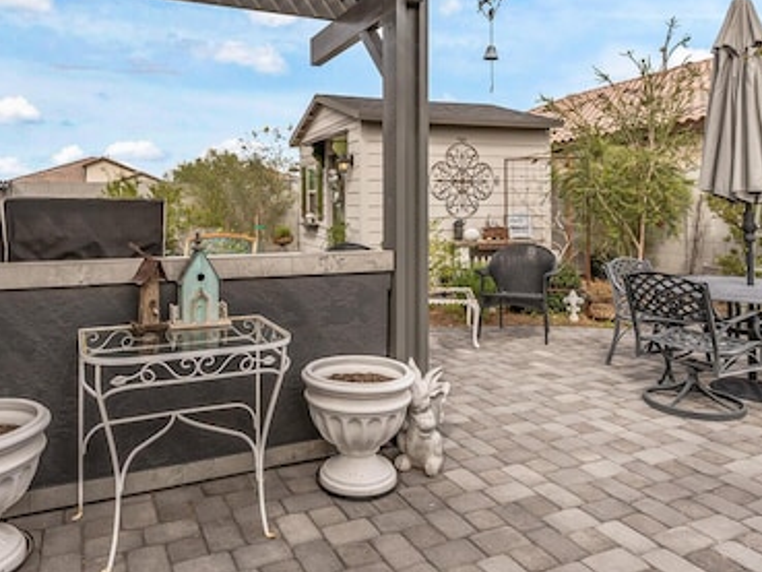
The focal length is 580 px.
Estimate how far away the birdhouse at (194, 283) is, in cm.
273.0
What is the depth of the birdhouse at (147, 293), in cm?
269.7
